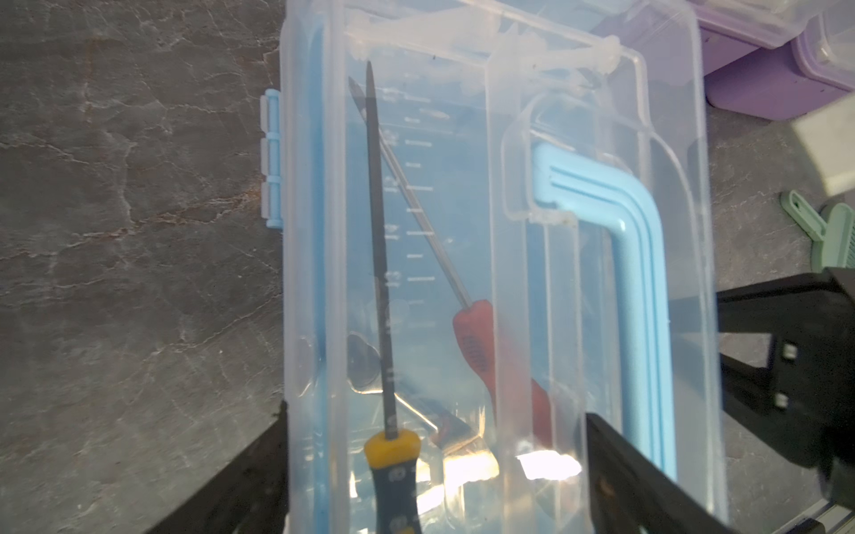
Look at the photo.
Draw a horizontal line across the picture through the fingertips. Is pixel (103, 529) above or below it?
In the picture, pixel (103, 529) is below the fingertips.
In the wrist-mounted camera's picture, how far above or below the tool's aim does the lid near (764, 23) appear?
13.5 cm up in the wrist view.
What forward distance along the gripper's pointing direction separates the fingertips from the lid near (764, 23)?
The lid near (764, 23) is 19.7 cm ahead.
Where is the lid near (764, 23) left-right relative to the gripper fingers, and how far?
23.7 cm to the right or so.
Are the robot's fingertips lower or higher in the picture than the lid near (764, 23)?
In the picture, the robot's fingertips appear lower than the lid near (764, 23).
